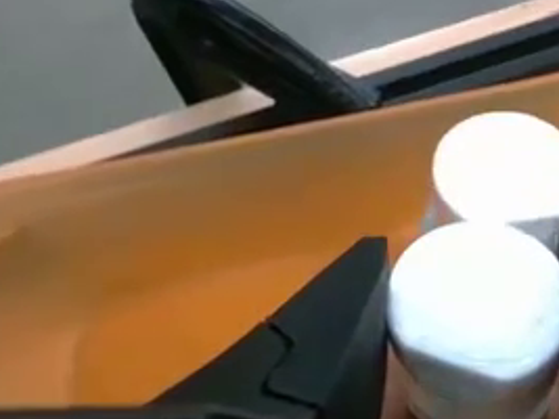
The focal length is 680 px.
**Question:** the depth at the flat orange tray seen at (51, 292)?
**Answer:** 0.218 meters

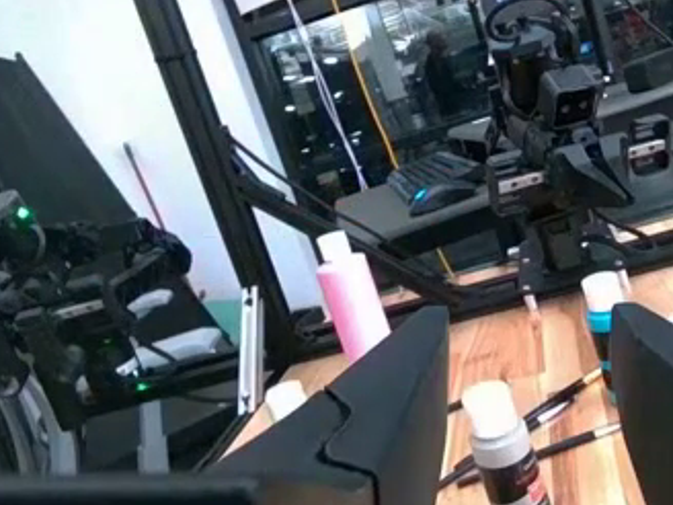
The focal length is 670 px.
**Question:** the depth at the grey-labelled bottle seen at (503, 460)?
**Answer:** 0.362 meters

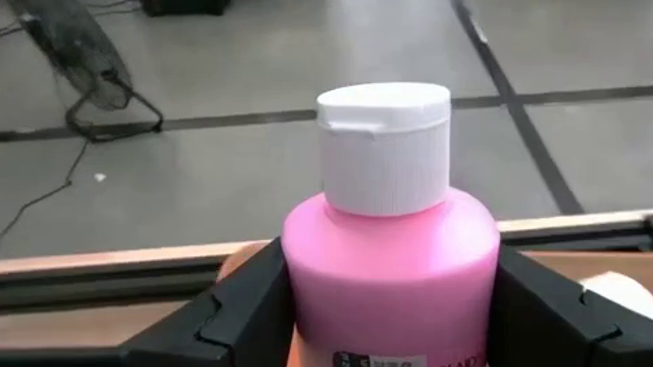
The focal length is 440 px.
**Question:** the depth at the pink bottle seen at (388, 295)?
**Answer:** 0.080 meters

